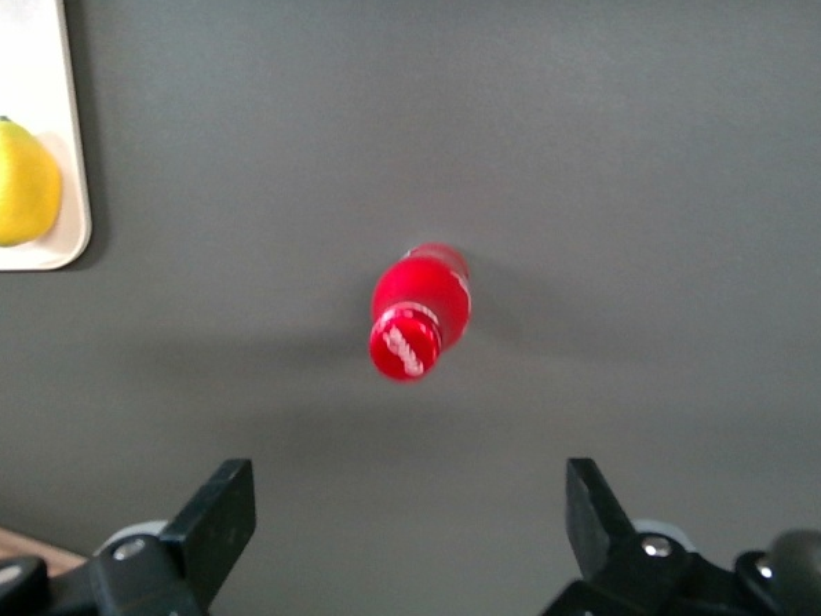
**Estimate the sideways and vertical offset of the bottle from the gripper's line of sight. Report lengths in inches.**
Slide 0.1 in to the right and 1.5 in up.

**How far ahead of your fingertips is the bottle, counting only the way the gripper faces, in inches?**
2.5 in or so.

